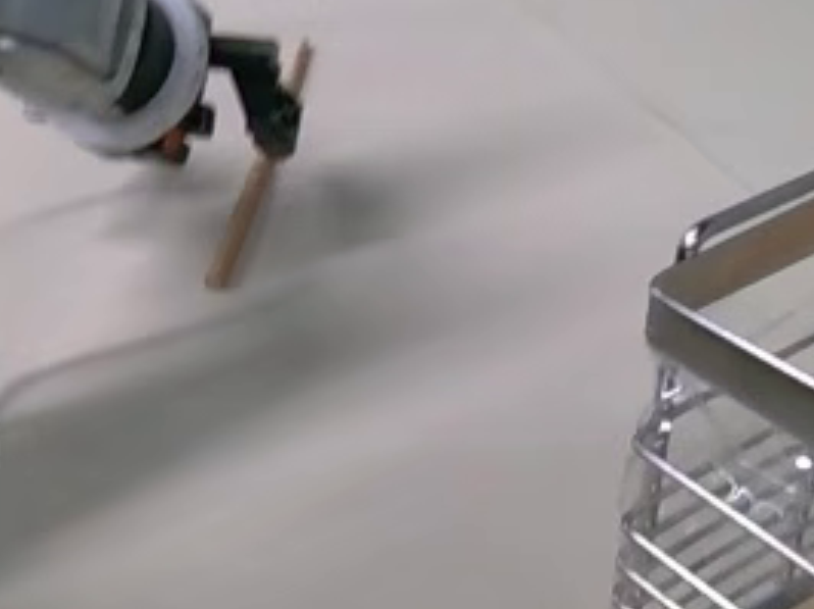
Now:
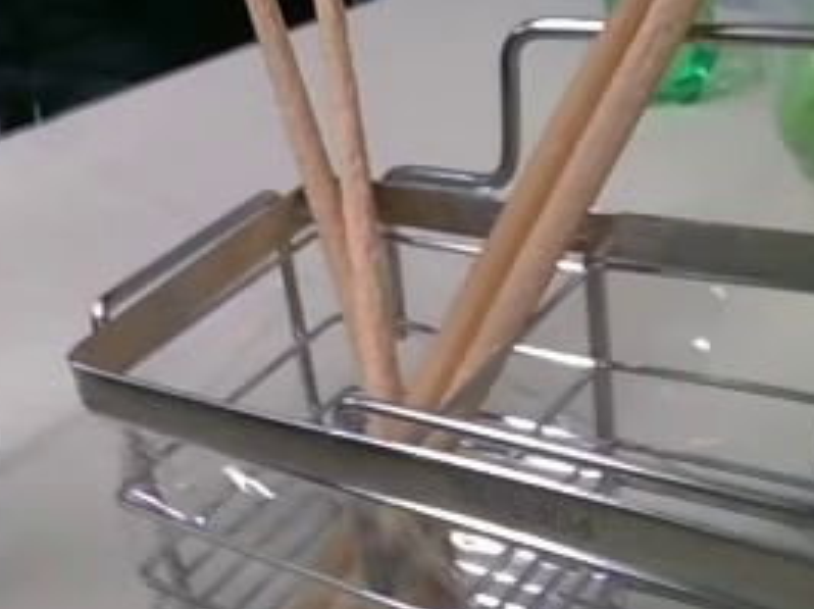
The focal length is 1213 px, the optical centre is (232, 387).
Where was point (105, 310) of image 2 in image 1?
[697, 240]
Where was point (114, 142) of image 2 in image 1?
out of view
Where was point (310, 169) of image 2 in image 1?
out of view
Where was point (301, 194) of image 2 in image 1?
out of view
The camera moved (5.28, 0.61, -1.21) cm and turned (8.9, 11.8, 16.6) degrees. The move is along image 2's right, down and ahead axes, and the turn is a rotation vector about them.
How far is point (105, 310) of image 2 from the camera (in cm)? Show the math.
In image 1: (697, 240)
Lens distortion: small
With the camera's turn undone = (697, 240) rotated by (-8.9, -11.8, -16.6) degrees = (396, 346)
Shift in x = 396 - 105 = 291 px
Pixels from centre = 396 - 232 = 164 px
Depth = (focal length * move right - pixels from centre * move ahead) / shift = (1213 * 5.28 - 164 * (-1.21)) / 291 = (6404.64 - (-198.44)) / 291 = 6603.08 / 291 = 22.7 cm
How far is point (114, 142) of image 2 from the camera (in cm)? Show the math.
In image 1: out of view, so can't triangulate
Depth: about 78.4 cm
